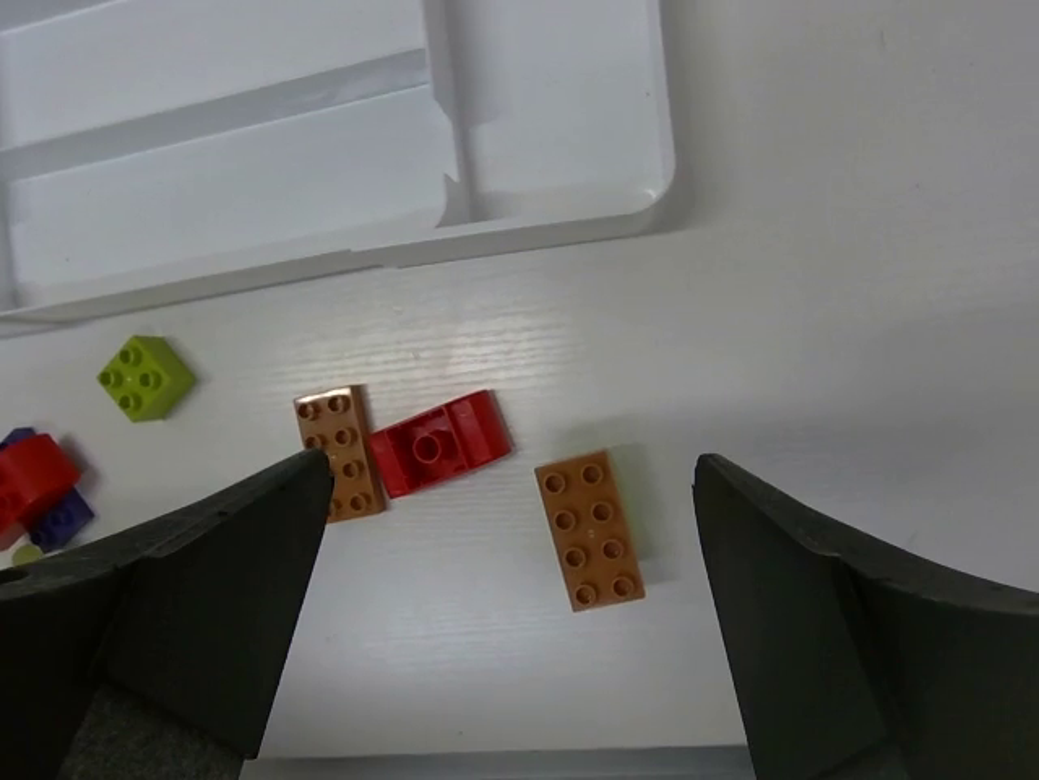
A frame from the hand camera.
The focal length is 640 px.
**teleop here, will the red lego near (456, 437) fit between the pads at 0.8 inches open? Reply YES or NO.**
NO

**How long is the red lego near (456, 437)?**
2.3 inches

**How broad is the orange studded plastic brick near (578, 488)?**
1.2 inches

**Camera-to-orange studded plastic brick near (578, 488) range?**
10.3 inches

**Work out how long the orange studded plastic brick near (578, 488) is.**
2.4 inches

